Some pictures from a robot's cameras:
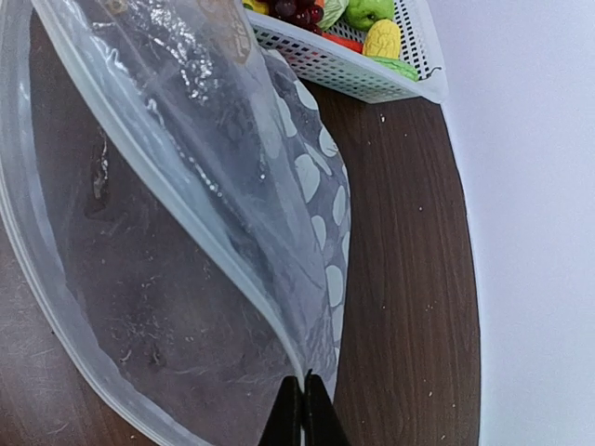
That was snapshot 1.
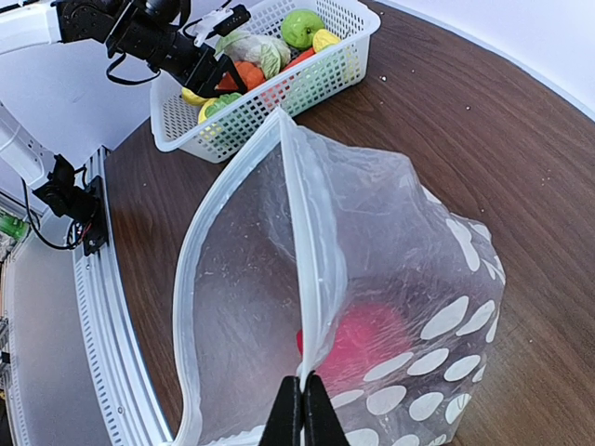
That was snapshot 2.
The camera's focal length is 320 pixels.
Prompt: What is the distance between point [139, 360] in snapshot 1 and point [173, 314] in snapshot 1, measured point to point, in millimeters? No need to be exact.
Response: 55

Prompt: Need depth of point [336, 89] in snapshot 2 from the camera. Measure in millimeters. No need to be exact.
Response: 442

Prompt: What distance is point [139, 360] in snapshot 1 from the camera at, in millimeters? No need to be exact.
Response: 229

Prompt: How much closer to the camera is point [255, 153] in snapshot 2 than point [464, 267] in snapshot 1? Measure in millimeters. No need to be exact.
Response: 305

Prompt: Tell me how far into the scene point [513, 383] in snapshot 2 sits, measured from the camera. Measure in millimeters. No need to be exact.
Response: 227

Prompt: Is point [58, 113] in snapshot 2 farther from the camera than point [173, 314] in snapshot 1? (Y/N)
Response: Y

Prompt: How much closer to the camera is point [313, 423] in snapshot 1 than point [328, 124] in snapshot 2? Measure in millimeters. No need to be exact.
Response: 368

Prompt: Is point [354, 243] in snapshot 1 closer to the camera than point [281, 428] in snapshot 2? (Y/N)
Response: N

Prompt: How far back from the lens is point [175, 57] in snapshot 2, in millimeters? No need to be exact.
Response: 352

